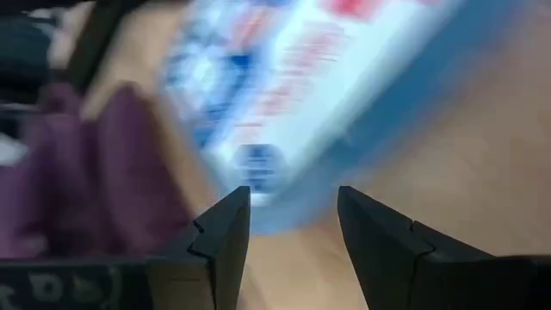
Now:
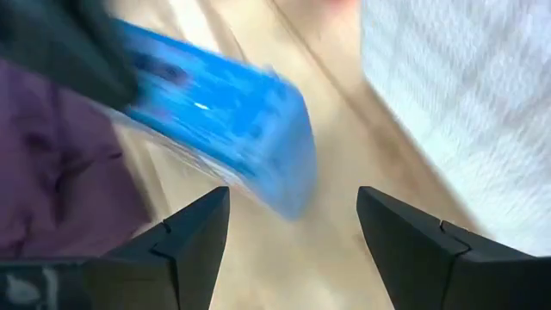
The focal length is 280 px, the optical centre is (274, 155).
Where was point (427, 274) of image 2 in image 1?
on the gripper
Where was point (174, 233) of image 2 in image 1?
on the gripper
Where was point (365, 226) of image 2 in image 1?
on the gripper
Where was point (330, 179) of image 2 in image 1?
out of view
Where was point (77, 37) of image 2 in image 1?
out of view
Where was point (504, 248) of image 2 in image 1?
on the gripper
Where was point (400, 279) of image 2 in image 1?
on the gripper
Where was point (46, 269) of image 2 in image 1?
on the gripper
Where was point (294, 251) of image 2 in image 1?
out of view
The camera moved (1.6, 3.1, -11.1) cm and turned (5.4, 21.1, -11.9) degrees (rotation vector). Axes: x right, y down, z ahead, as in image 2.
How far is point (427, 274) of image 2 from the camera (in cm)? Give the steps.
Same point in image 1: it moves with the camera, so can't triangulate
Depth by eye ≈ 6.8 cm
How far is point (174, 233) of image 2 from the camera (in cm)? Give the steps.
Same point in image 1: it moves with the camera, so can't triangulate
Depth by eye ≈ 6.7 cm
